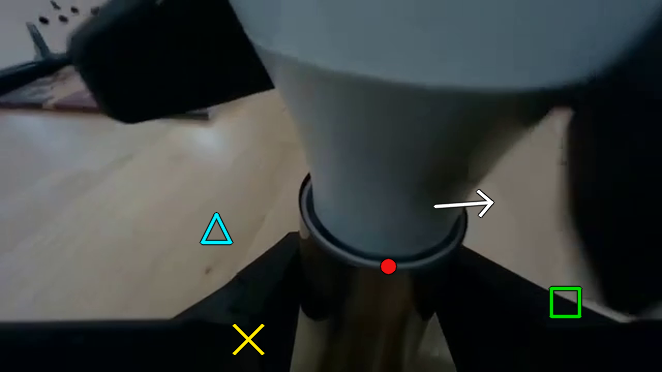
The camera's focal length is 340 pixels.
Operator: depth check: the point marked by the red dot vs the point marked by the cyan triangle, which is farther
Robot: point marked by the cyan triangle
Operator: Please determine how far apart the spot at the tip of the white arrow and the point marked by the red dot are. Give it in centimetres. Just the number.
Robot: 21.2
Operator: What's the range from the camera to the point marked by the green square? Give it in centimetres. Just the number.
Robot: 6.3
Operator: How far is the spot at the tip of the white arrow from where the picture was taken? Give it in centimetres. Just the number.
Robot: 24.9
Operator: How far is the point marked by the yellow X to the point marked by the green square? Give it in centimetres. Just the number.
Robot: 5.9
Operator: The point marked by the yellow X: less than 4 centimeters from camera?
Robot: no
